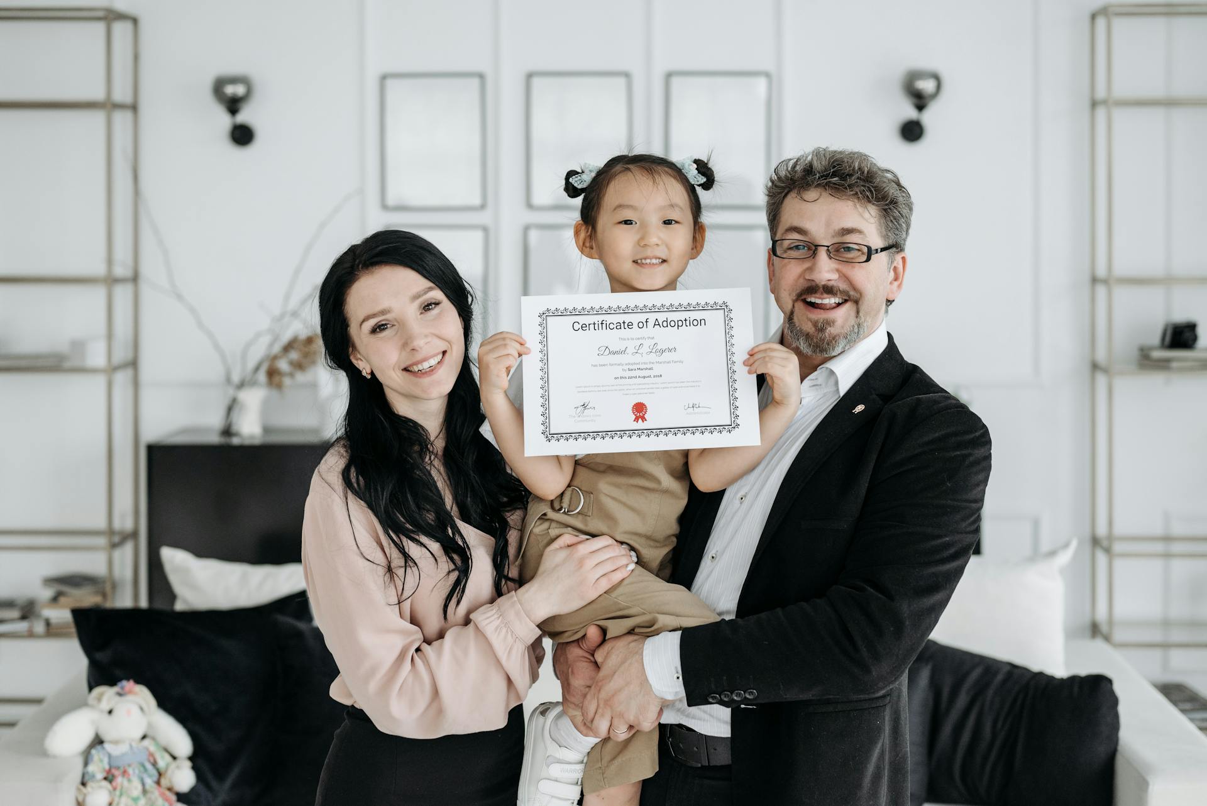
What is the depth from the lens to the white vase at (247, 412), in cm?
391.0
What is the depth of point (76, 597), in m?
4.02
